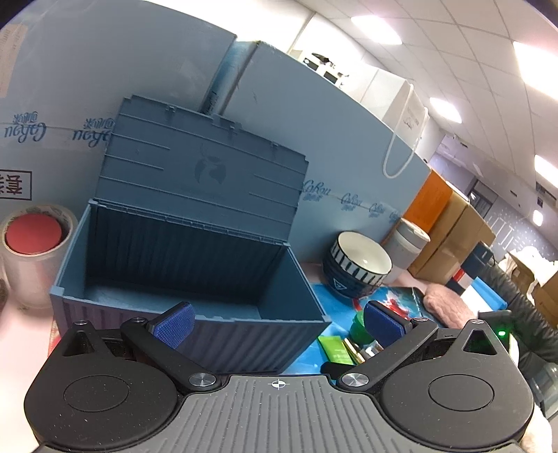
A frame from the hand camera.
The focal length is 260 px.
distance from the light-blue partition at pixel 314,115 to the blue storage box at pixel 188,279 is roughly 23 cm
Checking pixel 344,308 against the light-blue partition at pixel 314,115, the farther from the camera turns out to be pixel 344,308.
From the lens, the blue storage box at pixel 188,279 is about 27 cm away.
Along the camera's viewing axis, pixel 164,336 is 10 cm out.
